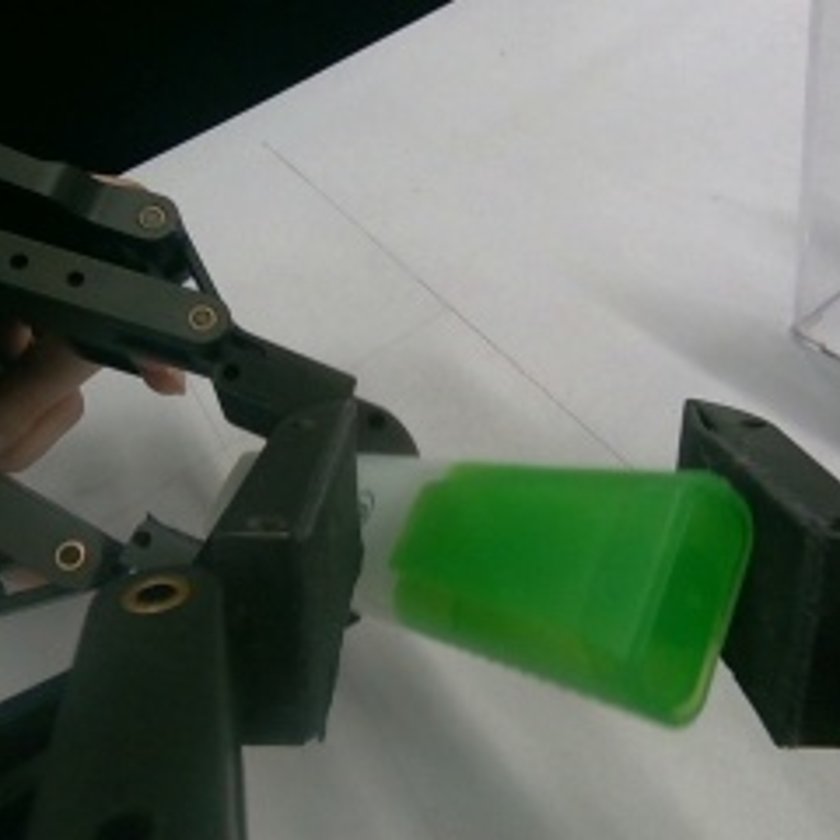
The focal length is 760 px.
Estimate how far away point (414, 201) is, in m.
0.33
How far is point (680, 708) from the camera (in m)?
0.07
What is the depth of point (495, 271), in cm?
28.2
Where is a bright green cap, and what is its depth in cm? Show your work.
Pixel: (561, 582)
Opposite edges: (545, 678), (556, 468)
Span in the image = √((556 - 545)² + (678 - 468)²) = 210 px
Actual span ≈ 2.2 cm
Depth = focal length × actual span / span in the image = 760 × 2.2 / 210 = 8.0 cm
